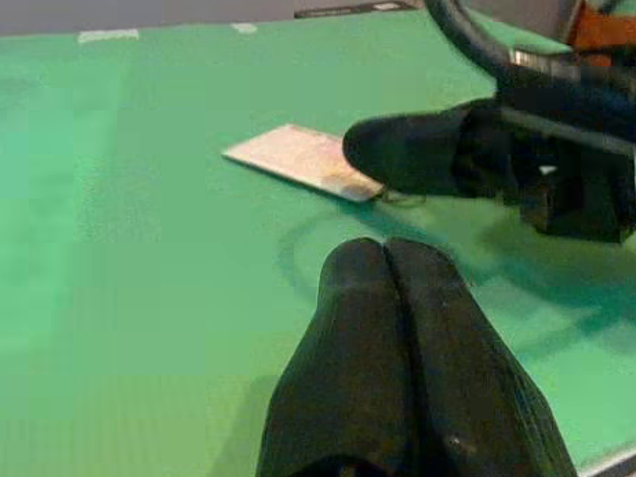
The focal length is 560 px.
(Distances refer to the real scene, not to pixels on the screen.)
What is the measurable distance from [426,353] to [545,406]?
16 millimetres

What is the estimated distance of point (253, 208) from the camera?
0.818ft

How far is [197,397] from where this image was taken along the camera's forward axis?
16.7 cm

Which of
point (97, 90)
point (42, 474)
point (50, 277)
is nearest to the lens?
point (42, 474)

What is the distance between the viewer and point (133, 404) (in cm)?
16.5

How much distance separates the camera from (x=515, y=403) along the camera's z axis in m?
0.062

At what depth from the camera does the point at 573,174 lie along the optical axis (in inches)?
6.48

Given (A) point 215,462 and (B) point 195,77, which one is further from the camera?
(B) point 195,77

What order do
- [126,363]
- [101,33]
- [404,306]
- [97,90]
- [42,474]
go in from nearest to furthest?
[404,306]
[42,474]
[126,363]
[97,90]
[101,33]

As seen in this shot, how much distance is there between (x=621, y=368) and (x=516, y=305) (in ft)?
0.123

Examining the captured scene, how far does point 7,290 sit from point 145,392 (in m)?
0.075

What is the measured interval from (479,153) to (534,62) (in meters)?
0.062

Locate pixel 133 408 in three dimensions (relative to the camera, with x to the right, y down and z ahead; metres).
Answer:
(-0.052, 0.049, 0.164)

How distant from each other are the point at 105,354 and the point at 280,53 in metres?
0.303

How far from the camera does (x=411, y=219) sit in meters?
0.237

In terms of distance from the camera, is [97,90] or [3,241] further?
[97,90]

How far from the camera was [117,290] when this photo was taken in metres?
0.206

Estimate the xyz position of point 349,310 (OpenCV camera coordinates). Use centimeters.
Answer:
(0.4, 0.9, 7.2)

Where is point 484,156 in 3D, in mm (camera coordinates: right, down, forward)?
(54, -26, 178)

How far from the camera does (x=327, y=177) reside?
26.3 cm

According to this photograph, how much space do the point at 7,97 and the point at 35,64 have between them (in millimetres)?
59

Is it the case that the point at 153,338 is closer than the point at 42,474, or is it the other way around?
the point at 42,474

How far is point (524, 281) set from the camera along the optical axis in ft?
0.667
